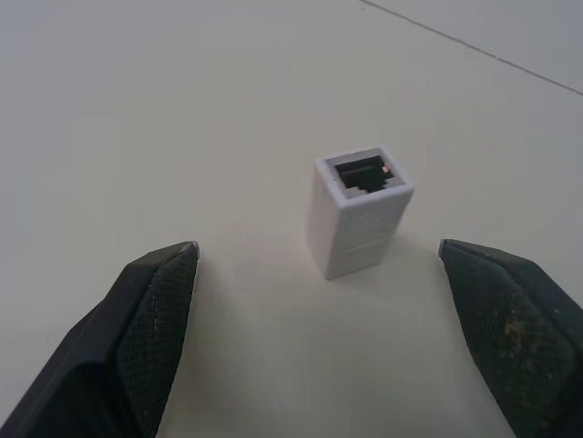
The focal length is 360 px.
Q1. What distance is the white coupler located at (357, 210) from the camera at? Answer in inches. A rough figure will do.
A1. 3

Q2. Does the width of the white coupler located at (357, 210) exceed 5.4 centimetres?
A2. no

